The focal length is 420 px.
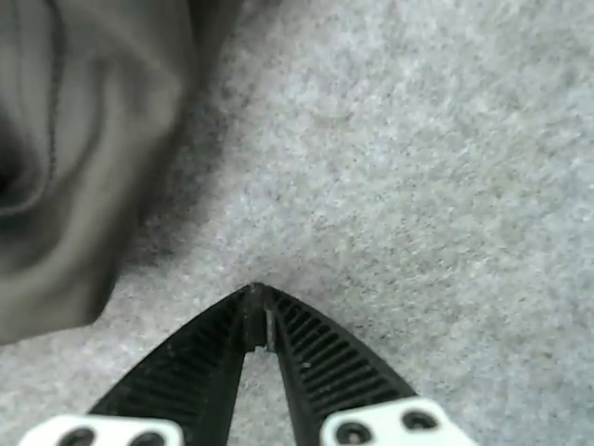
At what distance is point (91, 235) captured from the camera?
0.275ft

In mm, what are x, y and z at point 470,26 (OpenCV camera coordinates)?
(45, -47, 105)

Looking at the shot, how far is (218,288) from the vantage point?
0.395ft

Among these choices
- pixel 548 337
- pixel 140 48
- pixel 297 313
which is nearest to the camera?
pixel 140 48

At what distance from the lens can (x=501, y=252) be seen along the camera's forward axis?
120 mm

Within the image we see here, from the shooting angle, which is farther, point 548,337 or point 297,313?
point 548,337

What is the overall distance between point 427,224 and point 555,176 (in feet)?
0.12

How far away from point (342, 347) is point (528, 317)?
67 mm

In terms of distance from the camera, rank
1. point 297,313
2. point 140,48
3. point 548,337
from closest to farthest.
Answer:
point 140,48
point 297,313
point 548,337

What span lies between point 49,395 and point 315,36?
12.7 cm

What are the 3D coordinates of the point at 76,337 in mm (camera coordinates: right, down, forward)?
(-61, 34, 123)

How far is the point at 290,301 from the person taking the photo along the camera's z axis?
11.2cm

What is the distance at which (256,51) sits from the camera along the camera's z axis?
0.341 feet

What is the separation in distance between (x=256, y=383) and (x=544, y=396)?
0.09 meters

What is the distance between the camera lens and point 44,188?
0.09 meters

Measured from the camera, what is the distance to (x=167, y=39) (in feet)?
0.24

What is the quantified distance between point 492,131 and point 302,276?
0.06 metres

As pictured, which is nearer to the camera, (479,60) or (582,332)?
(479,60)

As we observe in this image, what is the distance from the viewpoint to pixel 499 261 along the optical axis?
0.12m

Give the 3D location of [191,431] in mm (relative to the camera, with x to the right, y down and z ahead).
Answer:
(-17, 37, 73)

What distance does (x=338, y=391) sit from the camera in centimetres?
8.2
